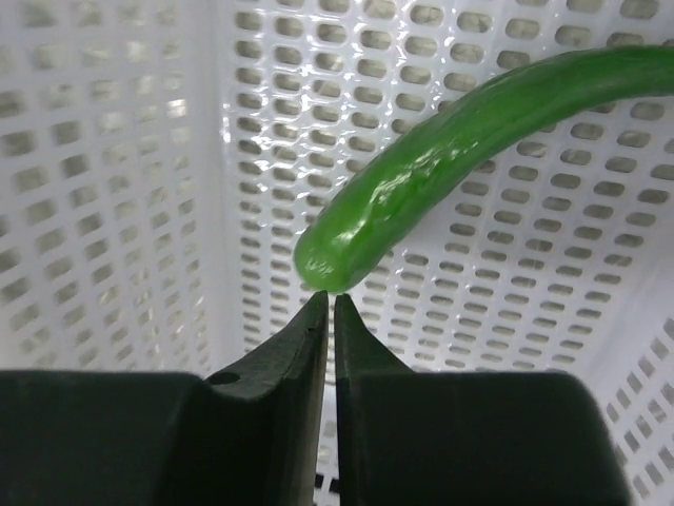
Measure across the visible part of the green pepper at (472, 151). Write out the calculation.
Real span: about 13.1 cm
Endpoints: (295, 259), (647, 46)
Span in pixels = sqrt((647 - 295)^2 + (259 - 46)^2) = 411 px
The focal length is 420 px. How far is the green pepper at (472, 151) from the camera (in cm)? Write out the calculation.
Depth = focal length * real span / span in pixels = 420 * 13.1 / 411 = 13.4 cm
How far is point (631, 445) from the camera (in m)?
0.180
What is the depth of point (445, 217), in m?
0.173
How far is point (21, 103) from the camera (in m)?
0.107
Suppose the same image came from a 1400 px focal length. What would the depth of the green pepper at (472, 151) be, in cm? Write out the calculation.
Depth = focal length * real span / span in pixels = 1400 * 13.1 / 411 = 44.6 cm
